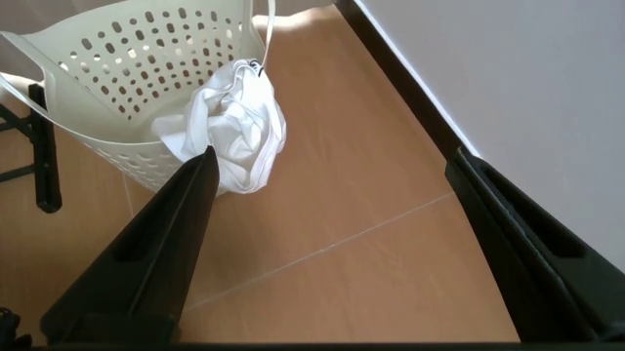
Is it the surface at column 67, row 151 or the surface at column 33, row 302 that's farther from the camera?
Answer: The surface at column 67, row 151.
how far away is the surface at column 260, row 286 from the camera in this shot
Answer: Around 71.8 cm.
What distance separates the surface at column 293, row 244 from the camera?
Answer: Around 77.0 cm.
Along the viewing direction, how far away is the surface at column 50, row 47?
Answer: Around 58.1 cm.
